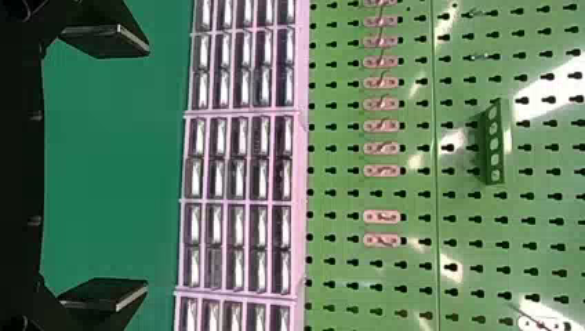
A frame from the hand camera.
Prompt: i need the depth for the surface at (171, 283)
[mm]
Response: 532 millimetres

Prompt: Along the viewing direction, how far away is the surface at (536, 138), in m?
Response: 0.60 metres

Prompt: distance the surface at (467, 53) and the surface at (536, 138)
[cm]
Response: 23 centimetres

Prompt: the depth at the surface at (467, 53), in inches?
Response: 25 inches

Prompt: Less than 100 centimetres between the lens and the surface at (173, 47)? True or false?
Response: true

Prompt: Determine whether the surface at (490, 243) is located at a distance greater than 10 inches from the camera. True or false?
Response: true

